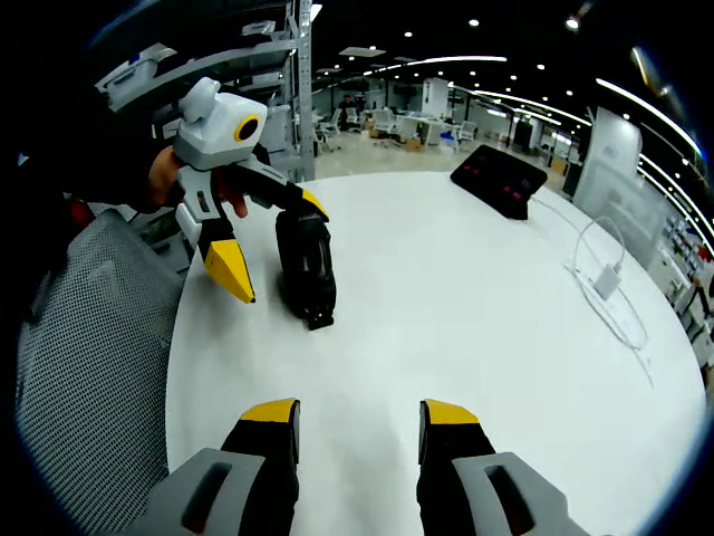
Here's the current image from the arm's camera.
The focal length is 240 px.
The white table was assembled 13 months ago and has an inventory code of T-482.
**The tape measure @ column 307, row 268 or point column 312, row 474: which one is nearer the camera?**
point column 312, row 474

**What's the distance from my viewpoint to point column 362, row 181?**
47.3 cm

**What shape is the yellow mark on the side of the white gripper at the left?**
A round ring

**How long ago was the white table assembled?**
13 months ago

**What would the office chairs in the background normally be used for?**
Sitting on

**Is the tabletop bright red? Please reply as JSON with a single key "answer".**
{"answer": "no"}

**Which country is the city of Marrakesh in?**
Marrakesh is in Morocco.

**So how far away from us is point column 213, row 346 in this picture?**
19.2 cm

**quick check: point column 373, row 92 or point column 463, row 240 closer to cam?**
point column 463, row 240

